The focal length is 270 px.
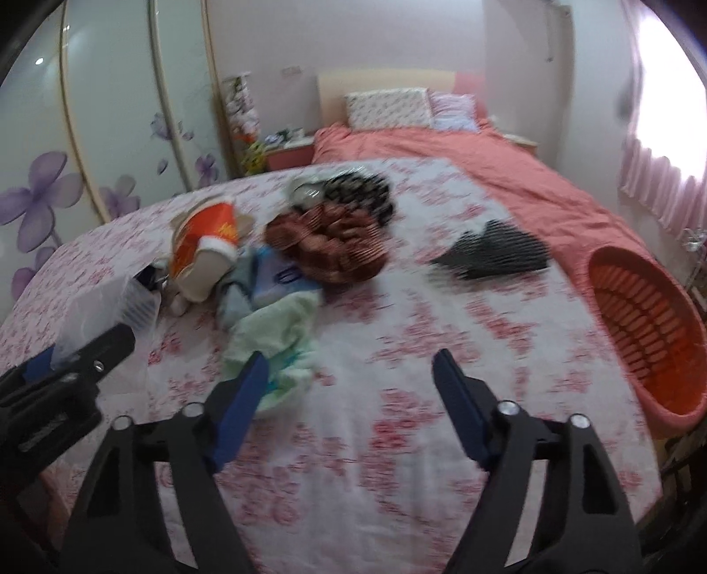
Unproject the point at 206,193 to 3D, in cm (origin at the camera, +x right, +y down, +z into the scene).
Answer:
(-28.1, -18.3, 44.8)

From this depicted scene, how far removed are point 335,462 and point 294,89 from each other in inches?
99.86

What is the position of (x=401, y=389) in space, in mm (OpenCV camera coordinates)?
(28, 58, 147)

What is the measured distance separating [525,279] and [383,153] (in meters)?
1.397

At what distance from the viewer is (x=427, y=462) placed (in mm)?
113

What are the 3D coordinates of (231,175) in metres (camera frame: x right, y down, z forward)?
(-1.111, -1.038, 2.178)

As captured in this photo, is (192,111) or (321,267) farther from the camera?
(192,111)

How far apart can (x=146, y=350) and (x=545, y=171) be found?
1801 mm

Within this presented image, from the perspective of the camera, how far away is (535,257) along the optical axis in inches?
8.73

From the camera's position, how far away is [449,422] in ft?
0.421

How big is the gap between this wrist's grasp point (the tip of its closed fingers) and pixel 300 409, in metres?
0.046

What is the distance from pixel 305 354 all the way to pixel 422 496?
0.102 meters

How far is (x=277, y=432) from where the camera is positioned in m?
0.132

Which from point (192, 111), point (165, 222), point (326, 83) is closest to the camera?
point (165, 222)

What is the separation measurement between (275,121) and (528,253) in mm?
2456

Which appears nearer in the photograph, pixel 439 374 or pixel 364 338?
pixel 439 374

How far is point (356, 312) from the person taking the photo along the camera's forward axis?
194 mm

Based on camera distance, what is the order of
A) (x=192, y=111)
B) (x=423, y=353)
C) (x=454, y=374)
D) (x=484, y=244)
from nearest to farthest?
(x=454, y=374)
(x=423, y=353)
(x=484, y=244)
(x=192, y=111)

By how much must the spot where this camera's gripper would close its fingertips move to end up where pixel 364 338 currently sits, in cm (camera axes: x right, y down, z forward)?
(0.7, -0.4, 4.8)

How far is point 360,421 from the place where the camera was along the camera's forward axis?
0.443 feet

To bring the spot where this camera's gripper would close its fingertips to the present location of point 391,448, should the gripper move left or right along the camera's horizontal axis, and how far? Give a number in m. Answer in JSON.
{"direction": "right", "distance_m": 0.019}

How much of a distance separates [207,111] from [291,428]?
2407 millimetres

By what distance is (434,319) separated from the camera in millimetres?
184

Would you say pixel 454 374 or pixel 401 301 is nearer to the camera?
pixel 454 374

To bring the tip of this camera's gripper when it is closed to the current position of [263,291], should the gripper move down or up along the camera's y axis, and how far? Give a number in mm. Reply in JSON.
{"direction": "up", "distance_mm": 34}

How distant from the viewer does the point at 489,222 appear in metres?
0.268

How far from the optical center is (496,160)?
126.7 centimetres
